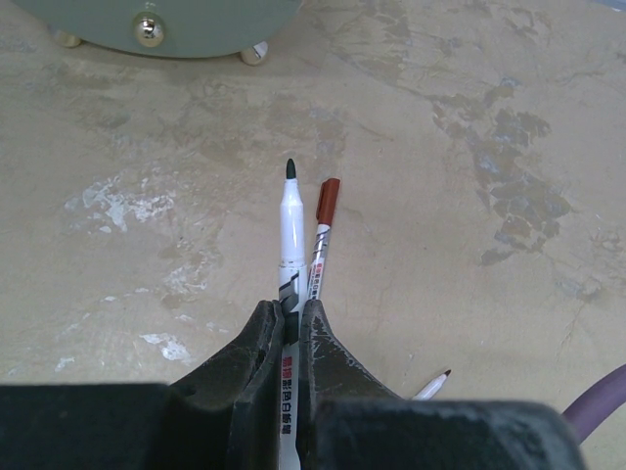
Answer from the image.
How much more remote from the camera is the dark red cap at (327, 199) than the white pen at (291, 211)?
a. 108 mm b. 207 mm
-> b. 207 mm
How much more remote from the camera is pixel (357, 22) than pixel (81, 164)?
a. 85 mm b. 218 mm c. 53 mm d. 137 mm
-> a. 85 mm
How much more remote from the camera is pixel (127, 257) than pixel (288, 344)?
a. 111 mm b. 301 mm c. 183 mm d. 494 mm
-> c. 183 mm
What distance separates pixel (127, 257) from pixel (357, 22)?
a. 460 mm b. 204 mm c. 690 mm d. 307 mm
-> d. 307 mm
